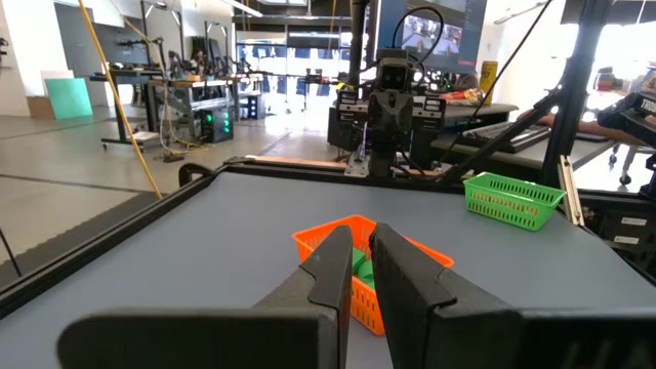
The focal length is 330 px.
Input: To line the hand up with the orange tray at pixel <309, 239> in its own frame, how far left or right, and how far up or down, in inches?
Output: Aligning the claw with the orange tray at pixel <309, 239> in the gripper's frame takes 1.5 in left and 5.5 in down.
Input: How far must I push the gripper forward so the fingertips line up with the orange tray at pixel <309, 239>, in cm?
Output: To be level with the orange tray at pixel <309, 239>, the gripper must still advance 26.1 cm.
